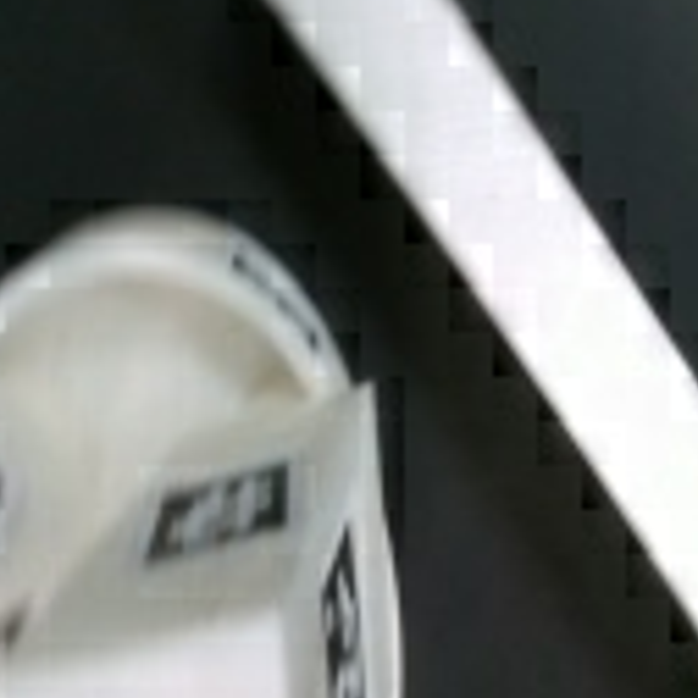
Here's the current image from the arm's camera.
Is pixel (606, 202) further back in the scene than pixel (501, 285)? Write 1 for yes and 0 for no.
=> 1
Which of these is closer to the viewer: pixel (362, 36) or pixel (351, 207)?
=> pixel (362, 36)
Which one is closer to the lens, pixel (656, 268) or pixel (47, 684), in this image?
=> pixel (47, 684)
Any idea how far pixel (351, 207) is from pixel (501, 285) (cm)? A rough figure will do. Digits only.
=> 4
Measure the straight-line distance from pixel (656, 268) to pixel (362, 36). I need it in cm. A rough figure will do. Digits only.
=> 8
